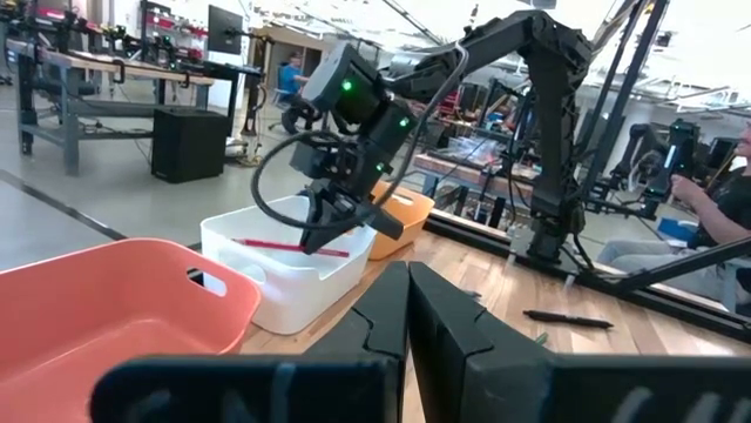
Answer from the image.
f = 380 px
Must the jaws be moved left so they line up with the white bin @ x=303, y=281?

Yes.

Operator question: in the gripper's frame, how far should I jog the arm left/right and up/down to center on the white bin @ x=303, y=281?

8.1 centimeters to the left, 12.4 centimeters down.

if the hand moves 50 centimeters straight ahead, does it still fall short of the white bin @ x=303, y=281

No.

